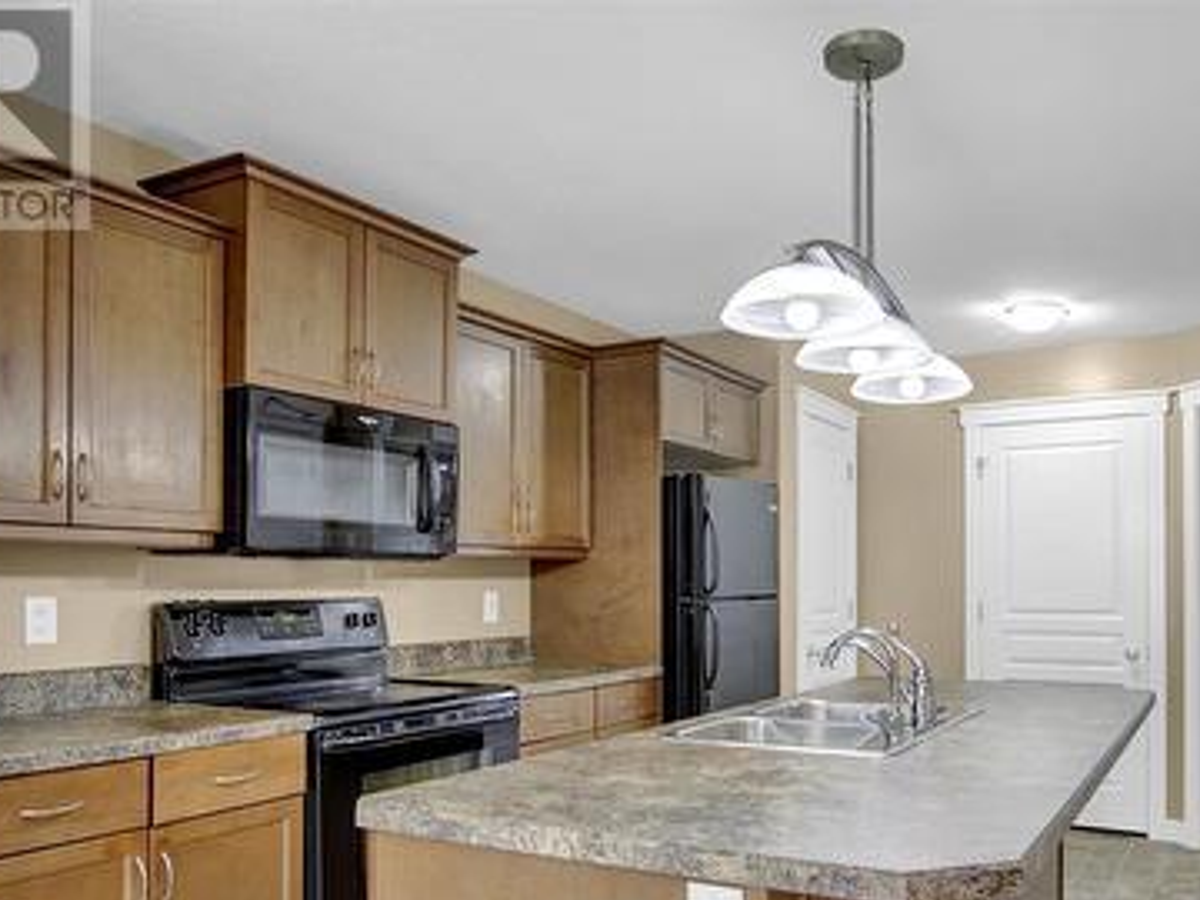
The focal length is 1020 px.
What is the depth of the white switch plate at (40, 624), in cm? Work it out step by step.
Edge pixels: (40, 596), (40, 645)
Actual span ≈ 12.1 cm
Span in the image = 645 - 596 = 49 px
Distance = focal length * actual span / span in the image = 1020 * 12.1 / 49 = 251.9 cm
